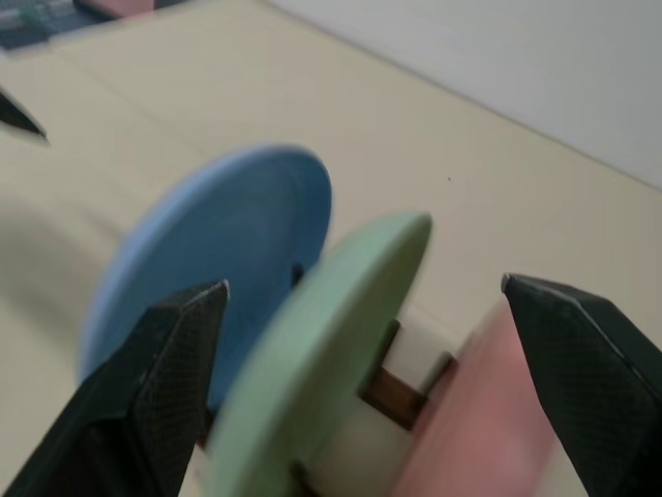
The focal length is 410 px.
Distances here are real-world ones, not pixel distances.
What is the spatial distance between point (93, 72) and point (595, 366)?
26.01 inches

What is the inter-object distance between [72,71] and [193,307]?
62.3cm

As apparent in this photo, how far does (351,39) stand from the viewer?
67.0 cm

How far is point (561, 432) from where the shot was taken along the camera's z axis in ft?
0.258

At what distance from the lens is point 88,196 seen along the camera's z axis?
41.3 cm

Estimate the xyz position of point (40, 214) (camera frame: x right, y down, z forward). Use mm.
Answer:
(-277, -33, 393)

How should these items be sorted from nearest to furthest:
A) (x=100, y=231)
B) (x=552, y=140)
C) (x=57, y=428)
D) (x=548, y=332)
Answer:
(x=57, y=428)
(x=548, y=332)
(x=100, y=231)
(x=552, y=140)

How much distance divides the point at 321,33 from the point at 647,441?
0.747 metres

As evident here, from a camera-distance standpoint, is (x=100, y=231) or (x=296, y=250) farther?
(x=100, y=231)

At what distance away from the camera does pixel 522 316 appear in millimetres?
93

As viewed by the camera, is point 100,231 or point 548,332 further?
point 100,231

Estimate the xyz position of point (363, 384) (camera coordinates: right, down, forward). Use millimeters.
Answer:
(25, 93, 280)

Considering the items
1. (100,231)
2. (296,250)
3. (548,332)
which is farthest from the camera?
(100,231)

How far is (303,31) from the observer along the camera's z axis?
27.43 inches

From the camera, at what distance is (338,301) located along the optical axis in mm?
132

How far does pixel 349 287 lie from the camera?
0.444 ft

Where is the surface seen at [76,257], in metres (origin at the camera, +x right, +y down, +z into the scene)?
(-0.223, 0.008, 0.361)

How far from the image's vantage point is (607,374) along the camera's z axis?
0.214 ft

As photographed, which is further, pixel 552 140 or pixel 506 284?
pixel 552 140

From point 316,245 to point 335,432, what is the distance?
0.118 meters

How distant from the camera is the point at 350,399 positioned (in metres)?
0.257

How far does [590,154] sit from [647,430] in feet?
1.892

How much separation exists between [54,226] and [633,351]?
0.446m
